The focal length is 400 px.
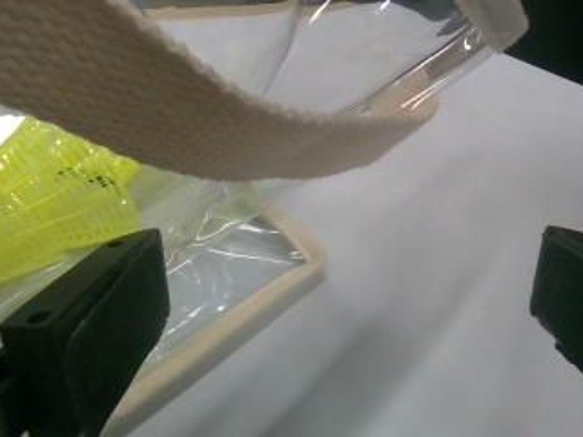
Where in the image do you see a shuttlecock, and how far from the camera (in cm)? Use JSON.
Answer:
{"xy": [17, 208], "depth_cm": 14.8}

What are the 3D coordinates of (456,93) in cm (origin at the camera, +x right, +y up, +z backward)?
(16.7, 12.6, -39.1)

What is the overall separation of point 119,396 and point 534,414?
0.551 feet

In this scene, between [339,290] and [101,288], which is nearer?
[101,288]

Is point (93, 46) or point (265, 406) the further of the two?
point (265, 406)

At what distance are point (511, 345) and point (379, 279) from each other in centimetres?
6.9

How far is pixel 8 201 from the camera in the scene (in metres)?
0.14

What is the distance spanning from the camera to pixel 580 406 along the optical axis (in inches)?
6.55

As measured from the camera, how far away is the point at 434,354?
17.4cm

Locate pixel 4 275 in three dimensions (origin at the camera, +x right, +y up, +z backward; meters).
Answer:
(-0.111, -0.022, -0.157)

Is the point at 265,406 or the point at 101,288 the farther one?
the point at 265,406

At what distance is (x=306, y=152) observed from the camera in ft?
0.26

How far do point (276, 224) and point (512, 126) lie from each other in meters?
0.28

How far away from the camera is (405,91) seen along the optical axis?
14.2 cm

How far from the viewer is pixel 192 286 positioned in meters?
0.18

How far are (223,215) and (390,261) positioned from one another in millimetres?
92

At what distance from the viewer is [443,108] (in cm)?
36.1

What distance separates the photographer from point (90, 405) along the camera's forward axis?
6.4cm
